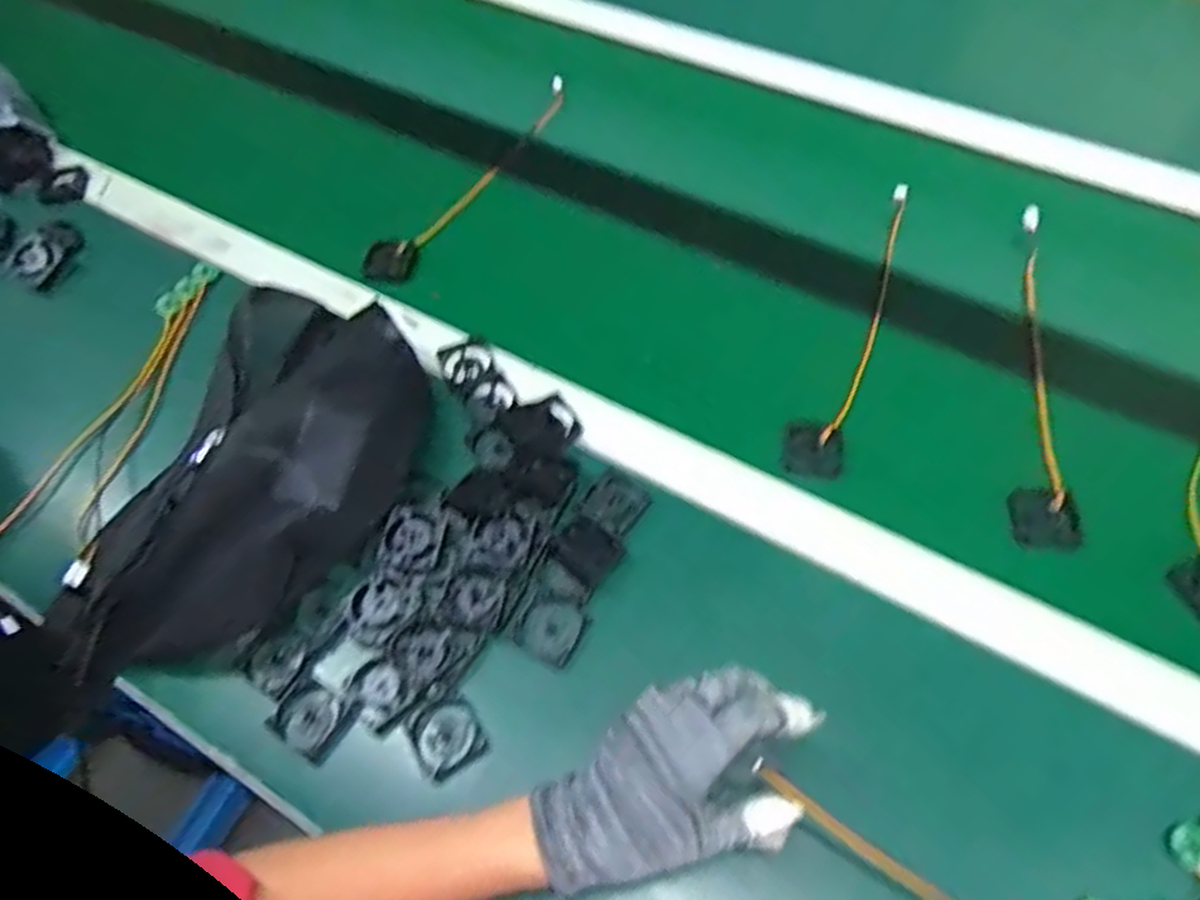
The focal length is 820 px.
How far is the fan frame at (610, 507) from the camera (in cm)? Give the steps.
Edge pixels: (589, 486), (640, 519)
Actual size ~ 4.2 cm
Apparent size = sqrt((640 - 589)**2 + (519 - 486)**2) = 61 px
Depth = focal length * actual size / apparent size = 820 * 4.2 / 61 = 56.5 cm
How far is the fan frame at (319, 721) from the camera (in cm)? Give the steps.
Edge pixels: (333, 690), (291, 749)
Actual size ~ 4.5 cm
Apparent size = sqrt((333 - 291)**2 + (749 - 690)**2) = 72 px
Depth = focal length * actual size / apparent size = 820 * 4.5 / 72 = 51.2 cm
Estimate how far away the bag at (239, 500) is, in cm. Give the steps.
Edge pixels: (333, 313), (85, 713)
Actual size ~ 31.6 cm
Apparent size = sqrt((333 - 85)**2 + (713 - 313)**2) = 471 px
Depth = focal length * actual size / apparent size = 820 * 31.6 / 471 = 55.0 cm
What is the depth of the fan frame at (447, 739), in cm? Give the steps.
Edge pixels: (414, 756), (477, 715)
Actual size ~ 4.6 cm
Apparent size = sqrt((477 - 414)**2 + (756 - 715)**2) = 75 px
Depth = focal length * actual size / apparent size = 820 * 4.6 / 75 = 50.3 cm
